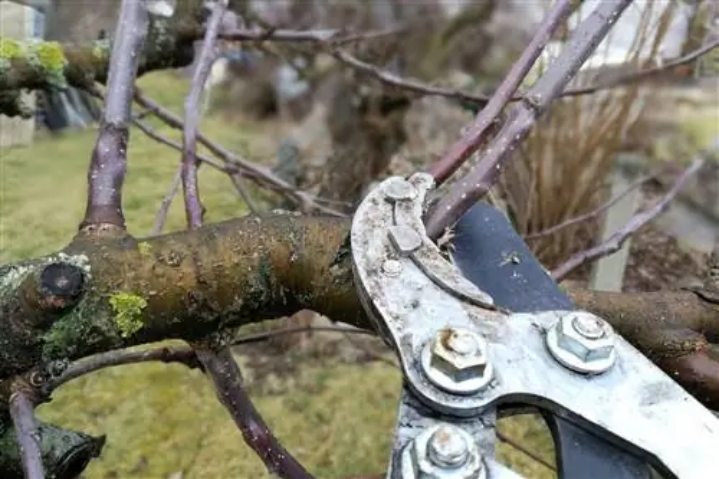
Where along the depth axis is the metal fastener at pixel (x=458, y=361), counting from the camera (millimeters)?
352 mm
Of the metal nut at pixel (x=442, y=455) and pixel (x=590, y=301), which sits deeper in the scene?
pixel (x=590, y=301)
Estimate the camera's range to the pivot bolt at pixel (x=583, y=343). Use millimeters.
366 mm
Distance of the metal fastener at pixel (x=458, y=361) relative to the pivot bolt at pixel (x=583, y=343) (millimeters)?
36 mm
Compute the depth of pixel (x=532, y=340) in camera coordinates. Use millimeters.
372 mm
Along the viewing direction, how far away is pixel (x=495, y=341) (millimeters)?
369 mm
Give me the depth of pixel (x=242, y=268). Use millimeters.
400 mm
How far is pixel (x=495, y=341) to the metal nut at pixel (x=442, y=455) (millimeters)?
45 mm
